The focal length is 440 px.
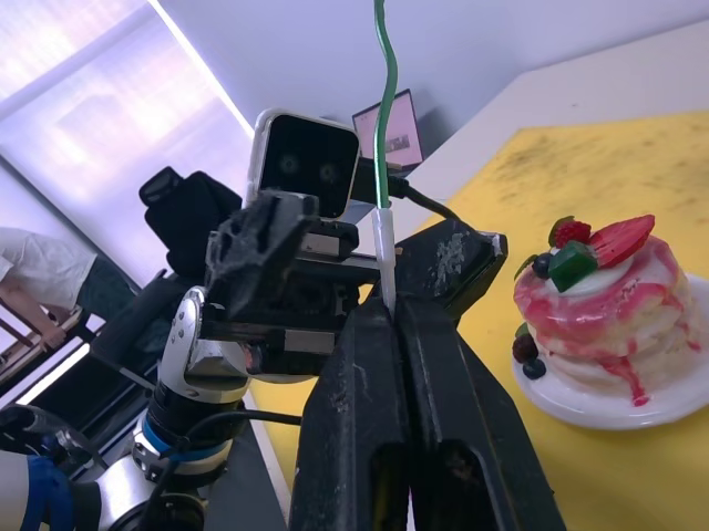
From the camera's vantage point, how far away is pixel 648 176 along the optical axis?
1.259 feet

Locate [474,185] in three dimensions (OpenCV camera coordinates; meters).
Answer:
(0.165, -0.117, 0.588)

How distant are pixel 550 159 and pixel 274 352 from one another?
0.485 metres

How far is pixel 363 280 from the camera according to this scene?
0.541 feet

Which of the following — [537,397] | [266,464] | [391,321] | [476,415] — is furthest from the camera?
[266,464]

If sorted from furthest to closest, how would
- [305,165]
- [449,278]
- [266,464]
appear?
[266,464]
[305,165]
[449,278]

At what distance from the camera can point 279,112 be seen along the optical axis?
0.178 meters

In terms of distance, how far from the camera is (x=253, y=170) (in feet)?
0.584

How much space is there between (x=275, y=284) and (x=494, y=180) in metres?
0.502

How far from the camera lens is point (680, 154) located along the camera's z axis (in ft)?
1.262

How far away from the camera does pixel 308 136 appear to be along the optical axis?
0.183 meters

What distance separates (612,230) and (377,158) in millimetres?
168

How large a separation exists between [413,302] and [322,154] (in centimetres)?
11.9

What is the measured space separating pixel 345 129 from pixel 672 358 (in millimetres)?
198

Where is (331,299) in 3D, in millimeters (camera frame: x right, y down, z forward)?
(-8, 11, 159)

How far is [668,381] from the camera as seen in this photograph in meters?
0.218

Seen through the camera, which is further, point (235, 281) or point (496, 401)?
point (235, 281)

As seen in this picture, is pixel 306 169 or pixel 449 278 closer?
pixel 449 278

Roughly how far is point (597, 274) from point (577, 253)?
0.57 inches

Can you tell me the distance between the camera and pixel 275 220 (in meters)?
0.110

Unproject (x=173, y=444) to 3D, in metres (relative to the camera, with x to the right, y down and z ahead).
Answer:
(-0.120, 0.116, 0.284)

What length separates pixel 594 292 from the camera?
8.45 inches

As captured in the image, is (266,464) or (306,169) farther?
(266,464)
